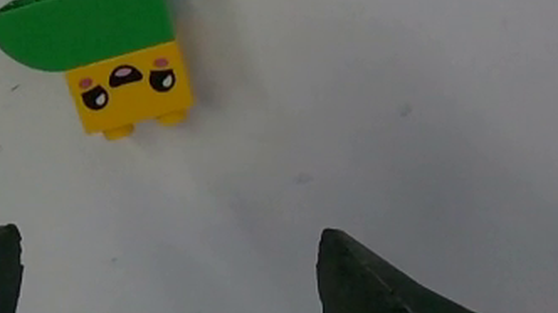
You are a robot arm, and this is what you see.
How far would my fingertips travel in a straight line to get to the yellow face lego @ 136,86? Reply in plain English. Looks like 4.9 centimeters.
